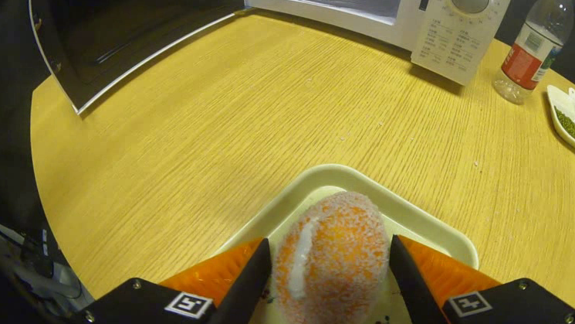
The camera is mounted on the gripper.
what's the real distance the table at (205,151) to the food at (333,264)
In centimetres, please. About 14.7 cm apart.
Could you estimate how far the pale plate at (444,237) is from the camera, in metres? Roughly 0.137 m from the viewpoint.
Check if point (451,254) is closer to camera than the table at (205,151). yes
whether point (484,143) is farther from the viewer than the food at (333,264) yes
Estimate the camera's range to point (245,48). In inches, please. About 11.6 in.
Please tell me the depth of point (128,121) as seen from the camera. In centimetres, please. It's 22.9 cm away.
